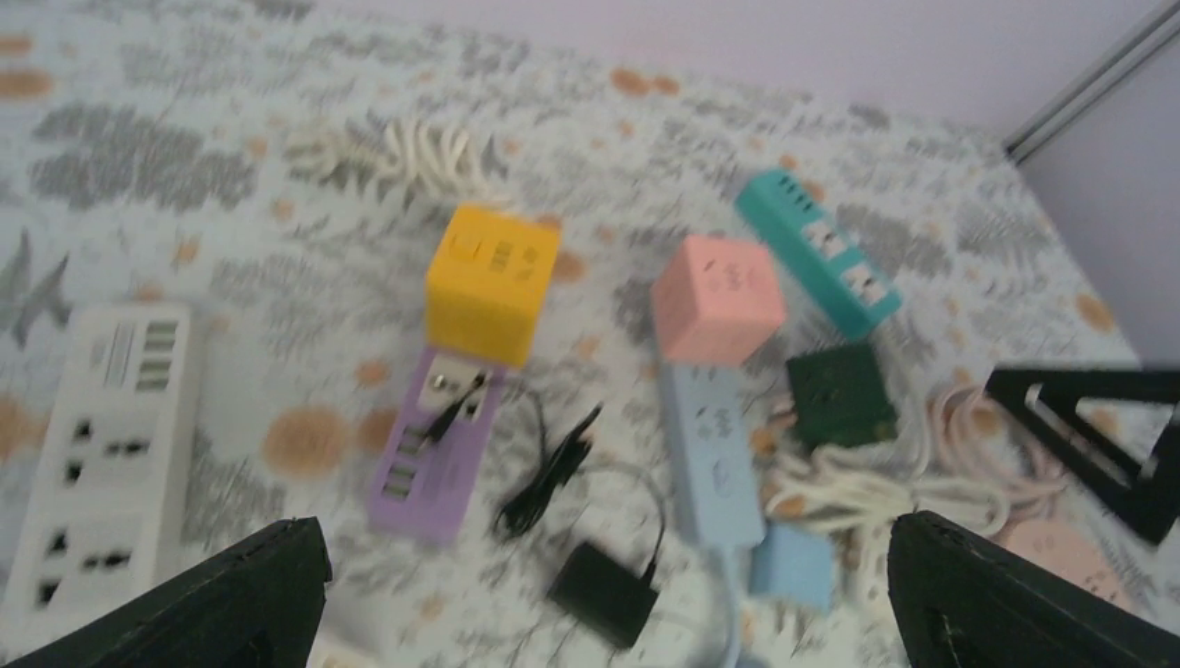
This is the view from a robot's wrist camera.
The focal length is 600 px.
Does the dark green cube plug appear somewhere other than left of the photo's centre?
yes
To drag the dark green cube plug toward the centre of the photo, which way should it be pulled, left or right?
left
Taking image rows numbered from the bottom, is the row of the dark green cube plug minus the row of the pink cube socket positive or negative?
negative
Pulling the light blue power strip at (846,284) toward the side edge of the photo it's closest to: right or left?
right
